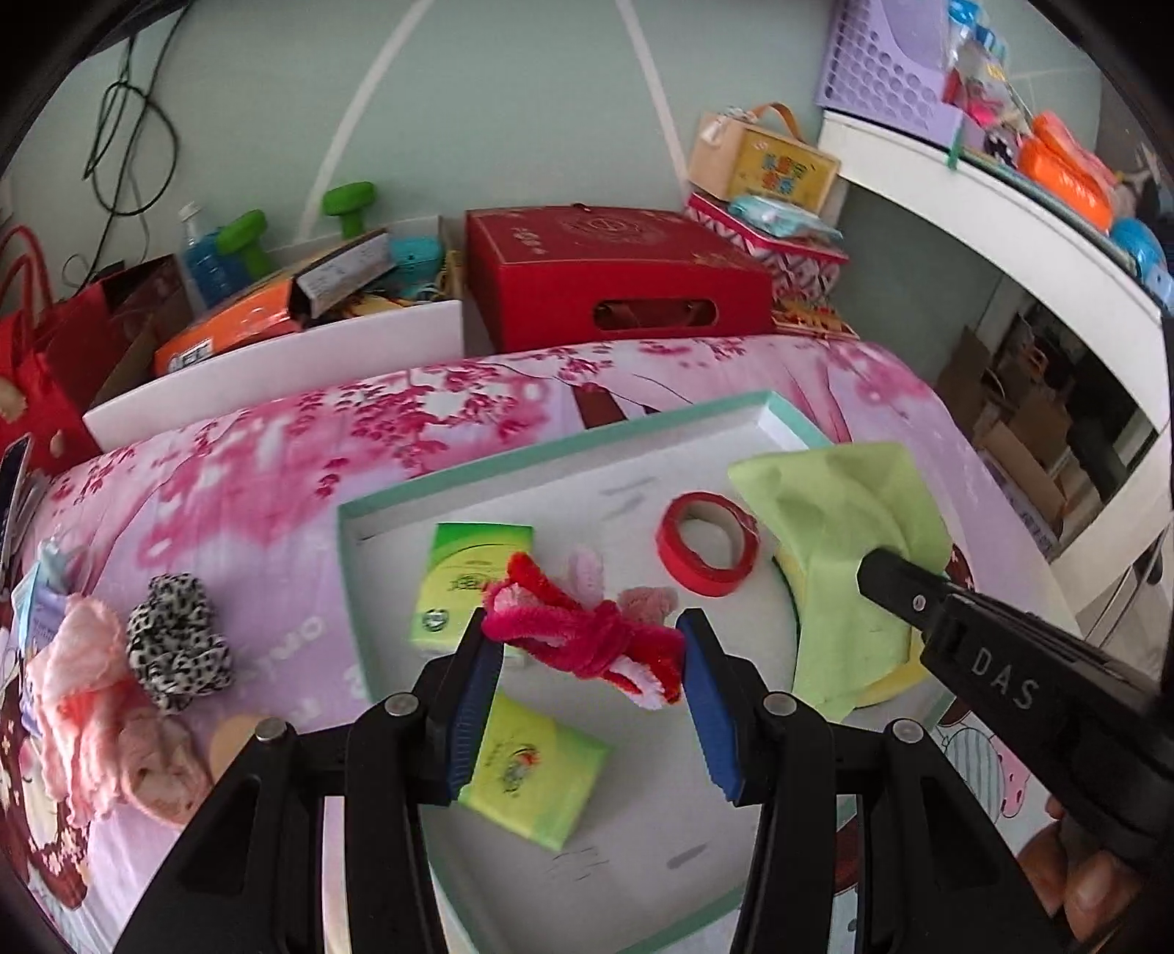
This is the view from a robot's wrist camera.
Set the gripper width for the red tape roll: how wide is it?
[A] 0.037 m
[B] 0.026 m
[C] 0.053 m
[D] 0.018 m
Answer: C
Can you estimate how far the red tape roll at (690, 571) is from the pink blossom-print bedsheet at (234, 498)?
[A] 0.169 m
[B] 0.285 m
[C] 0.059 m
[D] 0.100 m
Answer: B
